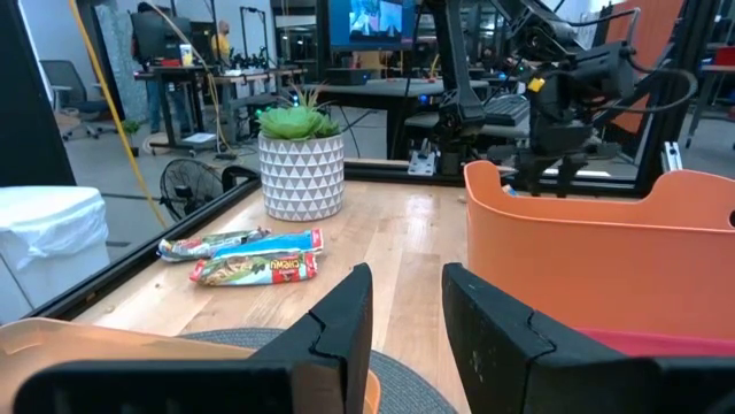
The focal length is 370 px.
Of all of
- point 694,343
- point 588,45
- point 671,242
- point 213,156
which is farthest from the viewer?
point 213,156

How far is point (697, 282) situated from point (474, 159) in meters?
0.488

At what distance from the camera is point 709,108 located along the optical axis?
13.234ft

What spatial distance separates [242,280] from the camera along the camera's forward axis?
0.411 m

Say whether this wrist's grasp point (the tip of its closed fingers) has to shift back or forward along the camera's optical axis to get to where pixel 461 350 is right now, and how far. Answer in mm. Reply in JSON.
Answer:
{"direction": "back", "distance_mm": 19}

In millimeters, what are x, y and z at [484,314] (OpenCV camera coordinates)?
(23, 21, 76)

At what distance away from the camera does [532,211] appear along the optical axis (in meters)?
0.455

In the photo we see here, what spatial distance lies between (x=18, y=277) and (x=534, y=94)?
161.6 centimetres

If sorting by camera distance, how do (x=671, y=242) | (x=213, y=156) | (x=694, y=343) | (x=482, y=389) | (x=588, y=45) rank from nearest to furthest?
(x=482, y=389) → (x=671, y=242) → (x=694, y=343) → (x=588, y=45) → (x=213, y=156)

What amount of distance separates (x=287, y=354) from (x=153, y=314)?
1.236ft

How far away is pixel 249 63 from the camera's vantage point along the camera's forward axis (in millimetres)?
4194

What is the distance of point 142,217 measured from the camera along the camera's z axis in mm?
2573

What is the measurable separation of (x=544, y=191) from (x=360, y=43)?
2.848 ft

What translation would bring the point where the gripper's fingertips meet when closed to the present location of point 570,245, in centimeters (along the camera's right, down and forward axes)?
(14.5, 0.8, 17.9)

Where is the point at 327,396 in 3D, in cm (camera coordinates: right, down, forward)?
(-0.6, 2.5, 4.9)

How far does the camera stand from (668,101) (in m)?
0.588

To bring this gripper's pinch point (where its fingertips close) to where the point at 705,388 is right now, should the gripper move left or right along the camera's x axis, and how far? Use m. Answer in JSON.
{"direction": "right", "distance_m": 0.023}

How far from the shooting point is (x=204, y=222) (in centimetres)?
55.7

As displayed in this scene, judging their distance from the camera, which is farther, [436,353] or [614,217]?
[614,217]

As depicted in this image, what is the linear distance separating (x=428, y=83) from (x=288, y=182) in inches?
34.42

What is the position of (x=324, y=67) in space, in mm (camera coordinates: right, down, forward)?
(-152, -473, 1224)

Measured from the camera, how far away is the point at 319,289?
1.349 feet

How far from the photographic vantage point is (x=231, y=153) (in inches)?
138.94

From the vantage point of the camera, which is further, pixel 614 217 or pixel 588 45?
pixel 588 45

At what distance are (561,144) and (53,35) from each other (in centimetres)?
499.3

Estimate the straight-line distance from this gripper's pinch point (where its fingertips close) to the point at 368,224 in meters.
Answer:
0.456

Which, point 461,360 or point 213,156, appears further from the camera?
point 213,156
